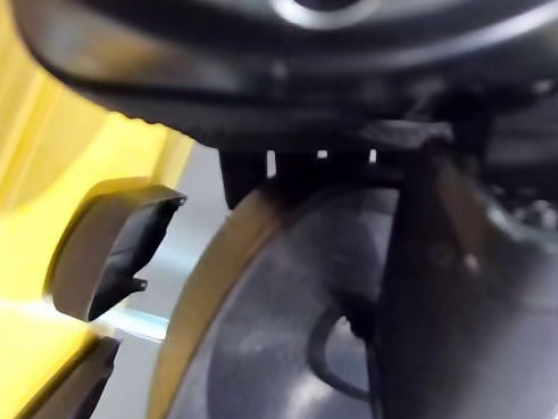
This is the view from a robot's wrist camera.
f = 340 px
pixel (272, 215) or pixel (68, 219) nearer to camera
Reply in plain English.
When pixel (272, 215) and pixel (68, 219) are compared by distance to the camera, the closer is pixel (272, 215).
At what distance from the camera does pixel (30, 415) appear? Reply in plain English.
Seen from the camera, pixel (30, 415) lies at a depth of 0.401 meters.
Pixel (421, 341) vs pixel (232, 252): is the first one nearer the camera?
Yes.
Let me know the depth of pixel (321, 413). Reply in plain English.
In this image, the depth of pixel (321, 413) is roughly 0.096 meters.
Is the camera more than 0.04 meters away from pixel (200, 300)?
Yes.
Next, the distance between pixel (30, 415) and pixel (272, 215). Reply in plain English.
The 3D distance between pixel (30, 415) and pixel (272, 215) comes to 0.470 meters.
